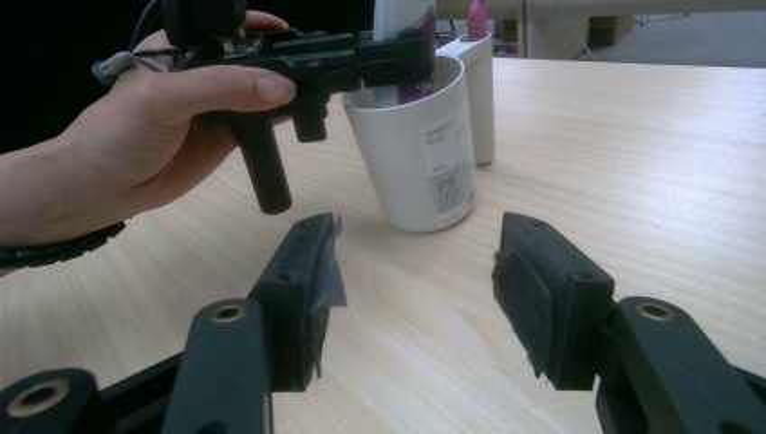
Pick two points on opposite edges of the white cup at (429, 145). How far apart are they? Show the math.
True span ≈ 6.9 cm
Edge pixels: (367, 169), (470, 131)
Span in the image = sqrt((470 - 367)^2 + (169 - 131)^2) = 110 px
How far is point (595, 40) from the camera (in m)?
1.783
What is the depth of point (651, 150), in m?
0.278
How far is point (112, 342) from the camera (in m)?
0.266
